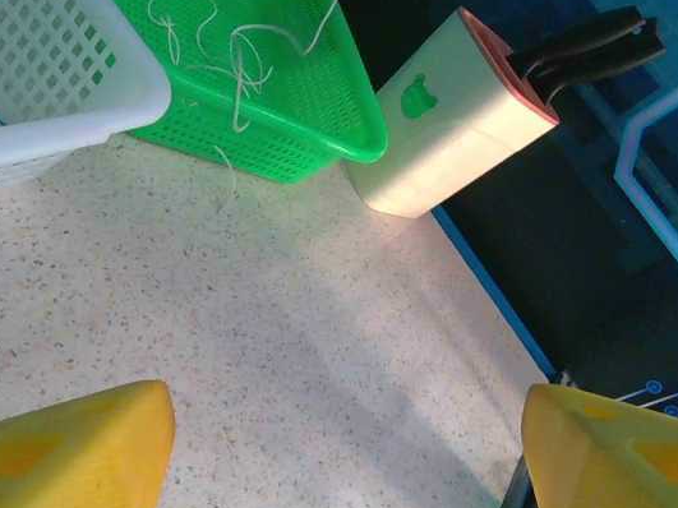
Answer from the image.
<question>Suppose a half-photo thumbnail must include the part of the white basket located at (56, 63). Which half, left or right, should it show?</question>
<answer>Left.</answer>
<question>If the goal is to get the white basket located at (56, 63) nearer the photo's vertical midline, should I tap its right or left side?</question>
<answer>Left.</answer>
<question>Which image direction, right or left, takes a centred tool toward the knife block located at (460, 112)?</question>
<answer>Right.</answer>
